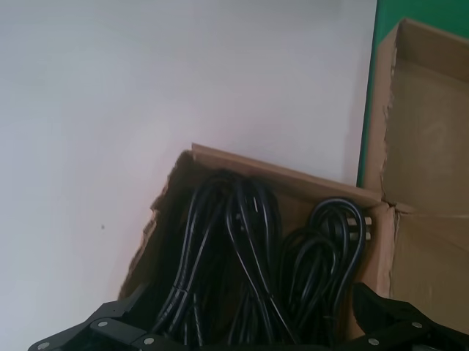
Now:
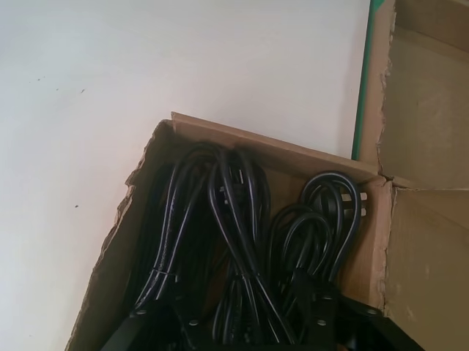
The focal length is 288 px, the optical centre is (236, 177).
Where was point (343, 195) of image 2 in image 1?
[349, 219]
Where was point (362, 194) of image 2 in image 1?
[367, 219]
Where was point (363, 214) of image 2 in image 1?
[367, 238]
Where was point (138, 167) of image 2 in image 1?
[161, 193]
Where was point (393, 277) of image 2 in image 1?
[397, 298]
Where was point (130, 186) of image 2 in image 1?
[155, 211]
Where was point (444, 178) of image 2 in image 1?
[446, 202]
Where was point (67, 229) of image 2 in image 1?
[94, 248]
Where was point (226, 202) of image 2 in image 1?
[242, 228]
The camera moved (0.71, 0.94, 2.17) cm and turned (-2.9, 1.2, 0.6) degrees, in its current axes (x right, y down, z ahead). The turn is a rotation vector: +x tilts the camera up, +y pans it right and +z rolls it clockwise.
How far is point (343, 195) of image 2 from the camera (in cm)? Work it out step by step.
Same point in image 1: (349, 219)
Lens distortion: small
Without the rotation = (349, 219) rotated by (2.9, -1.2, -0.6) degrees = (342, 203)
Parallax in y = 203 - 195 = 8 px, too small to triangulate
Depth ~ 24.9 cm
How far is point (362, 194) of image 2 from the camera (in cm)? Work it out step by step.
Same point in image 1: (367, 219)
Lens distortion: small
Without the rotation = (367, 219) rotated by (2.9, -1.2, -0.6) degrees = (359, 203)
Parallax in y = 203 - 194 = 9 px, too small to triangulate
Depth ~ 24.9 cm
